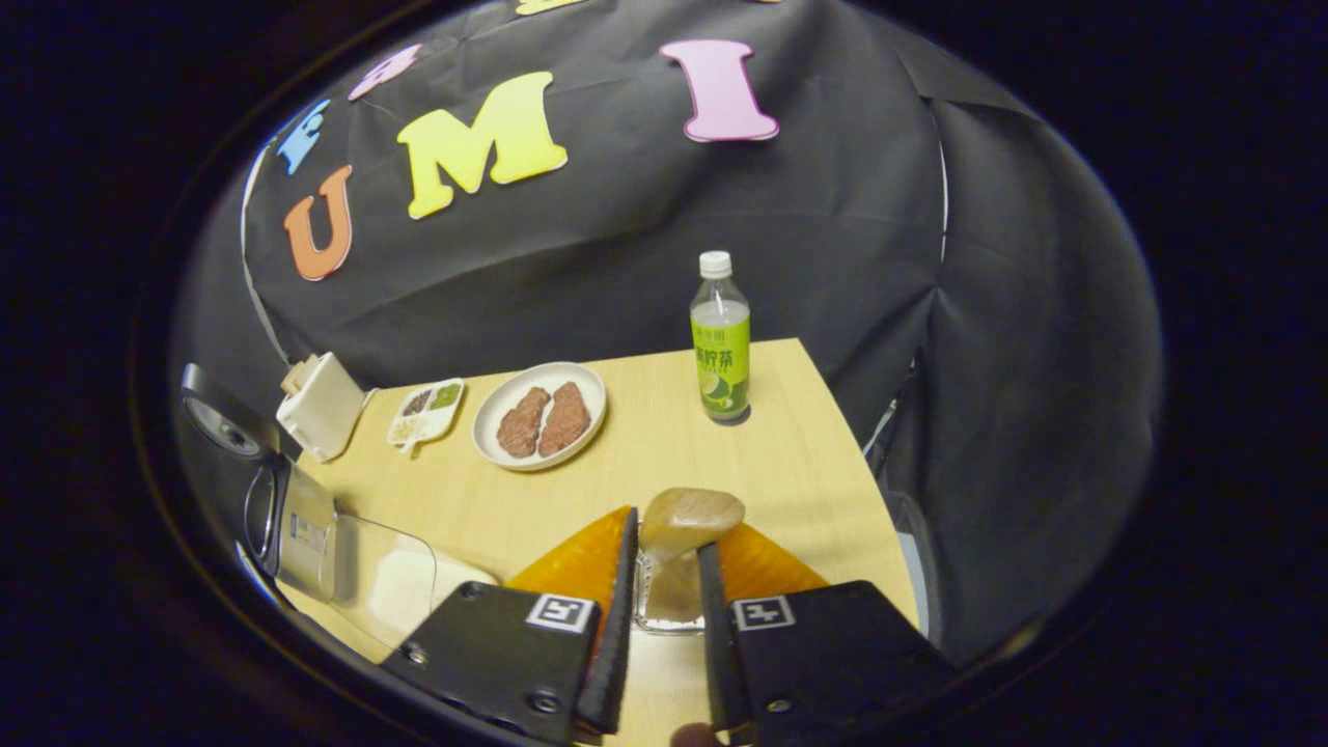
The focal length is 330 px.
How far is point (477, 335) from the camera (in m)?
0.659
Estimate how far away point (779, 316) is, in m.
0.638
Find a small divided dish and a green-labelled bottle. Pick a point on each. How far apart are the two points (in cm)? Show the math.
Small divided dish: at (425, 412), depth ≈ 49.7 cm
Green-labelled bottle: at (721, 348), depth ≈ 32.6 cm
Gap across the image ≈ 50.6 cm
Depth gap = 49.7 − 32.6 = 17.1 cm
Straight-line distance = √(gap across the image² + depth gap²) = √(50.6² + 17.1²) = 53.4 cm
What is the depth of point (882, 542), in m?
0.234
